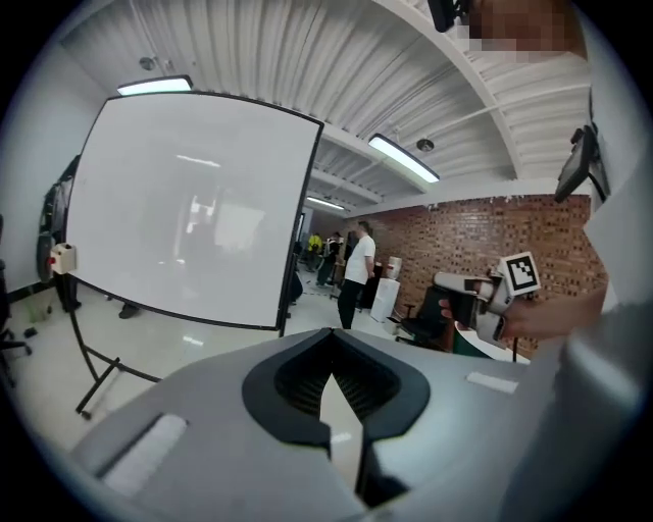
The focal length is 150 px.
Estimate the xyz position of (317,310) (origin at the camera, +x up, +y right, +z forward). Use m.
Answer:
(-0.952, -0.171, 2.707)

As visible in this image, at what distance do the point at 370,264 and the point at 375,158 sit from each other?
61.52 inches

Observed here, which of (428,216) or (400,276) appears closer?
(428,216)

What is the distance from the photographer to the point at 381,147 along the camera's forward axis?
4.698 ft

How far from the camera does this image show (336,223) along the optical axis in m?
4.520

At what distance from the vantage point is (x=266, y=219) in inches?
20.03

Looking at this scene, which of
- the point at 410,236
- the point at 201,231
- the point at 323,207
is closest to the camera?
the point at 201,231

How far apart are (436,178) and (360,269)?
1.604m

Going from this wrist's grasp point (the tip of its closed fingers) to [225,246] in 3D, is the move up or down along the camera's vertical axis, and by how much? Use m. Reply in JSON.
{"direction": "up", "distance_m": 0.095}

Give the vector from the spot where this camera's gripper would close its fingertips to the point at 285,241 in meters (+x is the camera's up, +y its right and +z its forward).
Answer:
(0.116, -0.160, 0.434)

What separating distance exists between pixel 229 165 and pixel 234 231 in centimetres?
23.5

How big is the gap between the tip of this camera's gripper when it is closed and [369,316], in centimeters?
308.4

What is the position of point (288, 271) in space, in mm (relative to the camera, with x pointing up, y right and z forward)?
(-50, -146, 563)

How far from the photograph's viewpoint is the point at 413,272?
2.542m

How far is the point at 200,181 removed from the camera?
40.2cm

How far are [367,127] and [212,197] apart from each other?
211.3cm

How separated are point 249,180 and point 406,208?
320.6cm

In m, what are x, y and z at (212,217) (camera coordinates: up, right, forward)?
(0.137, -0.384, 0.438)

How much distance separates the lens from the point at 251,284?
518mm

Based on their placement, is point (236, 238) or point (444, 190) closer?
point (236, 238)

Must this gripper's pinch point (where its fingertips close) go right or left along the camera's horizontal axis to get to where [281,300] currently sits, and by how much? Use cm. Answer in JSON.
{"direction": "left", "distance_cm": 18.5}

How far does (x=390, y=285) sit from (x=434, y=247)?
1.004m

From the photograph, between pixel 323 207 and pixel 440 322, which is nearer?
pixel 440 322

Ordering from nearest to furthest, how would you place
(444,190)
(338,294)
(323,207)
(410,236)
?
(444,190), (410,236), (338,294), (323,207)

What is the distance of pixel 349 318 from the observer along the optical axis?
204.9 centimetres

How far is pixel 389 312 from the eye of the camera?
2674 mm

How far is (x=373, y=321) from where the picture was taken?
267.2cm
